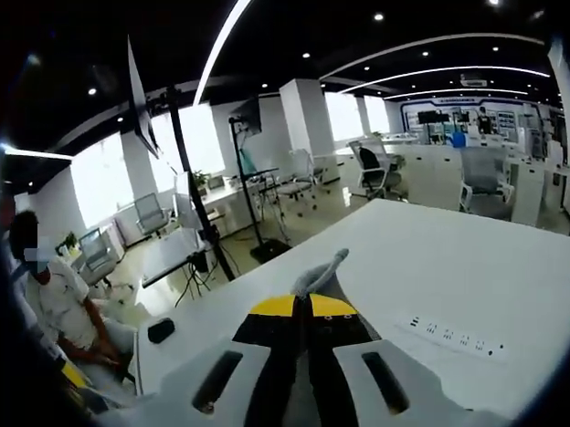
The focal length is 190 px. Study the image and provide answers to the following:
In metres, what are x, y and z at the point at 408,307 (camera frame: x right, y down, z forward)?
(0.264, 0.209, 0.319)

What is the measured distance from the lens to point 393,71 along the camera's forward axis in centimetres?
343.6

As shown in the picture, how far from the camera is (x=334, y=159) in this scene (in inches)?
152.92

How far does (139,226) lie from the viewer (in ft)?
8.650

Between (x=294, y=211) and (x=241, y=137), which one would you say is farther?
(x=294, y=211)

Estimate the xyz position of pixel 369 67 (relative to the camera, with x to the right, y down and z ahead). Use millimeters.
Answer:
(2018, -3604, 3415)

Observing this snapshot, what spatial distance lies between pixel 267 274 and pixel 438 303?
487 millimetres

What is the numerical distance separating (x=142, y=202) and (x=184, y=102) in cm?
244.3

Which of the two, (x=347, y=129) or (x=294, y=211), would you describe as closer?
(x=294, y=211)

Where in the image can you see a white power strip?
[454, 335]

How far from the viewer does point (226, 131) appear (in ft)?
13.663

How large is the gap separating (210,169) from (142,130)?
4.104 meters

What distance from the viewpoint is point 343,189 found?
367.5cm

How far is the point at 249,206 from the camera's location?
6.056 ft

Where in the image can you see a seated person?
(68, 316)

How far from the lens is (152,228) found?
2.746 metres

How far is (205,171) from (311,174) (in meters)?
2.482

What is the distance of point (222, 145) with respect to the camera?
4.170m

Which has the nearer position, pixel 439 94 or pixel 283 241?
pixel 283 241
